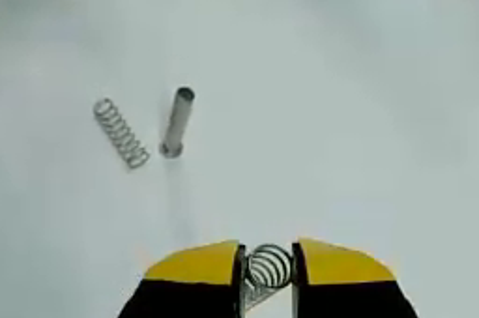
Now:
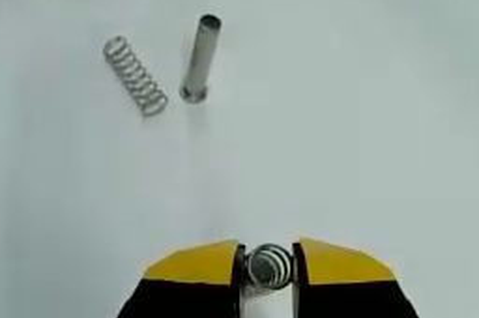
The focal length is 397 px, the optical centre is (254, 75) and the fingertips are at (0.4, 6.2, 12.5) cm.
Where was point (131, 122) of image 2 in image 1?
[117, 173]
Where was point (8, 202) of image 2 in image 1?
[5, 240]
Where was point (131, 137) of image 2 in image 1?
[117, 186]
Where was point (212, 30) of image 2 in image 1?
[187, 101]
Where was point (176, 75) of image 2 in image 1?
[156, 134]
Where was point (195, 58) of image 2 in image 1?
[173, 121]
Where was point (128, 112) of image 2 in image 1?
[114, 164]
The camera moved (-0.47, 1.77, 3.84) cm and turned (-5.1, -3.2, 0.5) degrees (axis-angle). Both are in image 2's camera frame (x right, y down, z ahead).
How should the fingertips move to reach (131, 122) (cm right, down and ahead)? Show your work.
In image 1: (117, 173)
Lens distortion: too large to triangulate
Estimated depth ≈ 20.9 cm
Right of the camera ≈ -6.7 cm
Down from the camera ≈ 2.6 cm
From the fingertips = (right, down, depth) − fingertips = (-6.7, 2.6, 20.9) − (0.4, 6.2, 12.5) = (-7.1, -3.6, 8.4) cm
Between the fingers? no
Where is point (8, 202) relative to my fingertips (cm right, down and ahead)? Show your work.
In image 1: (5, 240)
Lens distortion: too large to triangulate
Estimated depth ≈ 15.8 cm
Right of the camera ≈ -11.9 cm
Down from the camera ≈ 6.2 cm
From the fingertips = (right, down, depth) − fingertips = (-11.9, 6.2, 15.8) − (0.4, 6.2, 12.5) = (-12.3, 0.0, 3.3) cm
Between the fingers? no
